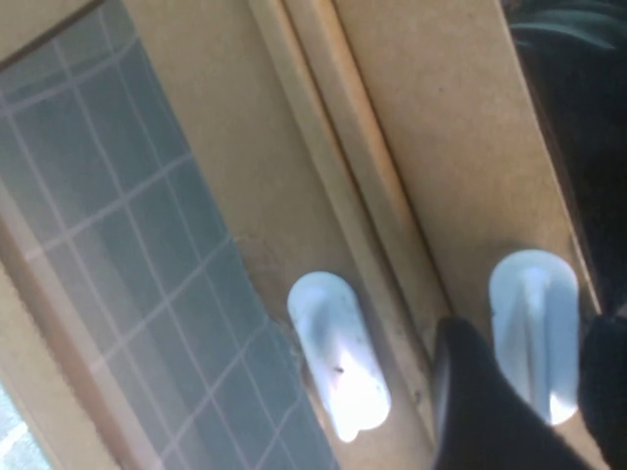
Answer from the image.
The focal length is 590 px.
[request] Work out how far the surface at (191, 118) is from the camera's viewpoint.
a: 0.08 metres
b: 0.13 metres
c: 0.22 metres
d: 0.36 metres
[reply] b
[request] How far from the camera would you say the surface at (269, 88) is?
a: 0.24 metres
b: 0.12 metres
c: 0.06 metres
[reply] b
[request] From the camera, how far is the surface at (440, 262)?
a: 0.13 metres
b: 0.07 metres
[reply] a
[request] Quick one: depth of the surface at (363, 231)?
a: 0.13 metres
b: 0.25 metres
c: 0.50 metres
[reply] a
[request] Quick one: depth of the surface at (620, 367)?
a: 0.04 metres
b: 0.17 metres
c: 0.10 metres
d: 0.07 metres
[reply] c
